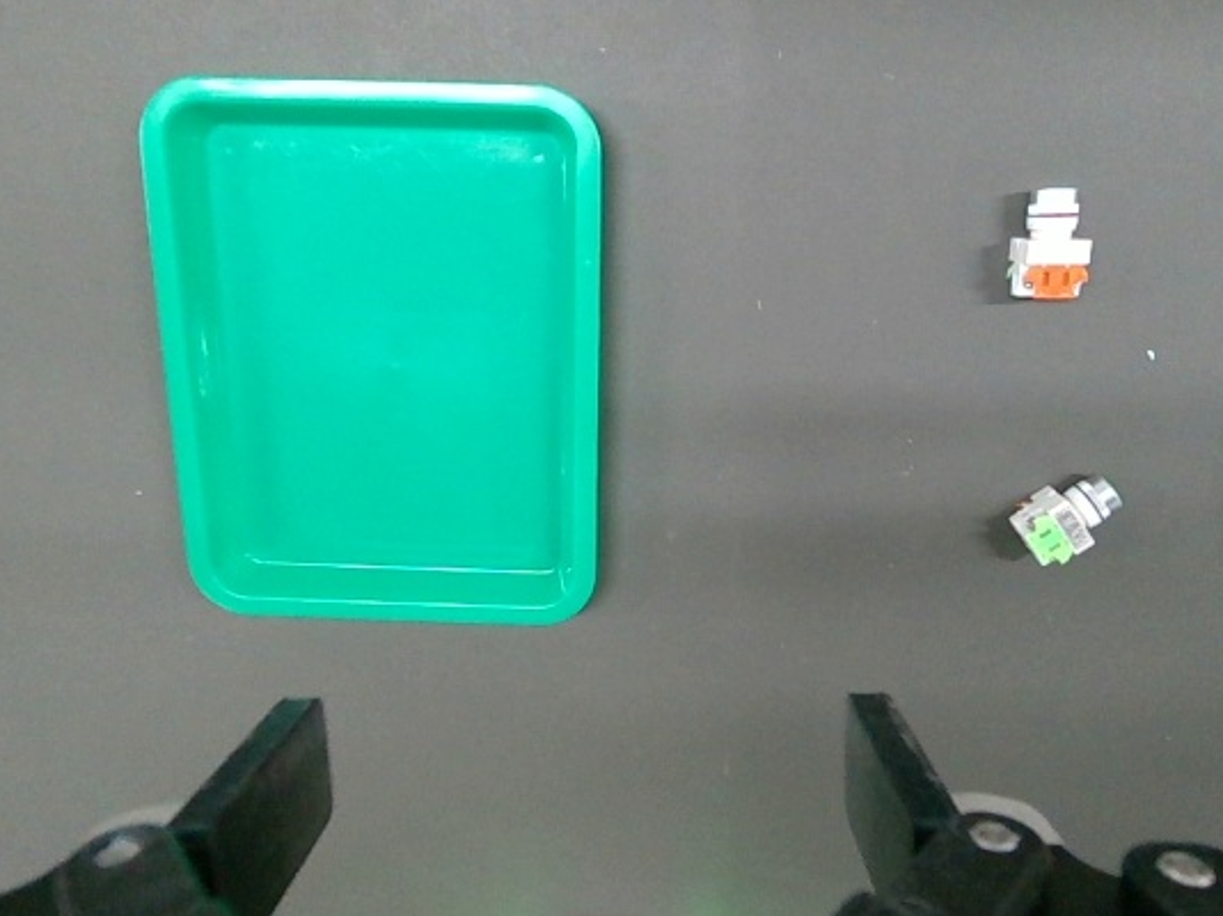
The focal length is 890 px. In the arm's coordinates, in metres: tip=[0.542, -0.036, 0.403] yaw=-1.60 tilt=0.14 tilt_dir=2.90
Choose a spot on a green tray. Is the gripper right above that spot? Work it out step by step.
Green tray: pixel (376, 248)
Going straight down, the gripper lands at: (648, 373)
Offset right in the image ≈ -0.165 m
Offset up in the image ≈ 0.080 m
Image right, in the arm's axes = (cos(yaw), sin(yaw)) = (cos(-1.60), sin(-1.60)) = (-0.029, -1.000)
Image up, in the arm's axes = (-sin(yaw), cos(yaw)) = (1.000, -0.029)
Move = offset right × image right + offset up × image up = -0.165 × (-0.029, -1.000) + 0.080 × (1.000, -0.029) = (0.085, 0.163) m
New position = tip + move = (0.542, -0.036) + (0.085, 0.163) = (0.627, 0.127) m
Length of the move = √(0.085² + 0.163²) = 0.184 m
Lined up (within 0.02 m)? 0.184 ≥ 0.02, so no
